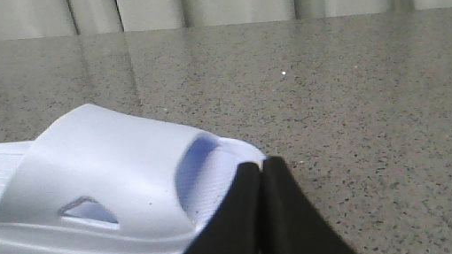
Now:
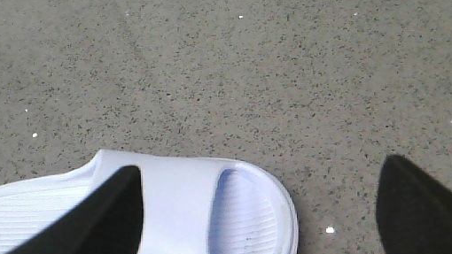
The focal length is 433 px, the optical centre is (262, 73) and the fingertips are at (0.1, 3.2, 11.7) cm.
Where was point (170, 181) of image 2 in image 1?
[143, 133]
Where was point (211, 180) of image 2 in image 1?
[187, 137]
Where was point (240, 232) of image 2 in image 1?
[213, 192]
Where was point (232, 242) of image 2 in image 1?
[203, 199]
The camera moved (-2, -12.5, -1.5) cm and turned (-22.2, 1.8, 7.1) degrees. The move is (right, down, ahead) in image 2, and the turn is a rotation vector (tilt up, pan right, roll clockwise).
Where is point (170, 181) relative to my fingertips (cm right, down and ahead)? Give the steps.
In image 1: (143, 133)
Lens distortion: small
Without the rotation = (143, 133) rotated by (22.2, -1.8, -7.1) degrees = (124, -21)
Shift in y = -21 - 181 = -202 px
Pixels from centre = -21 - 73 = -94 px
Depth = (focal length · move down - pixels from centre · move ahead) / shift = (433 · (-12.5) - (-94) · (-1.5)) / (-202) = (-5412.5 - 141) / (-202) = -5553.5 / (-202) = 27.5 cm
Right of the camera = (x - centre x) · depth / focal length = (170 - 262) · 27.5 / 433 = -5.8 cm
Down from the camera = (y - centre y) · depth / focal length = (181 - 73) · 27.5 / 433 = 6.9 cm
From the fingertips = (right, down, depth) - fingertips = (-5.8, 6.9, 27.5) - (0.1, 3.2, 11.7) = (-5.9, 3.7, 15.8) cm
Between the fingers? no
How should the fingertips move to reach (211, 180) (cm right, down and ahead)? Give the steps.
In image 1: (187, 137)
Lens distortion: small
Without the rotation = (187, 137) rotated by (22.2, -1.8, -7.1) degrees = (170, -23)
Shift in y = -23 - 180 = -203 px
Pixels from centre = -23 - 73 = -96 px
Depth = (focal length · move down - pixels from centre · move ahead) / shift = (433 · (-12.5) - (-96) · (-1.5)) / (-203) = (-5412.5 - 144) / (-203) = -5556.5 / (-203) = 27.4 cm
Right of the camera = (x - centre x) · depth / focal length = (211 - 262) · 27.4 / 433 = -3.2 cm
Down from the camera = (y - centre y) · depth / focal length = (180 - 73) · 27.4 / 433 = 6.8 cm
From the fingertips = (right, down, depth) - fingertips = (-3.2, 6.8, 27.4) - (0.1, 3.2, 11.7) = (-3.3, 3.6, 15.7) cm
Between the fingers? no
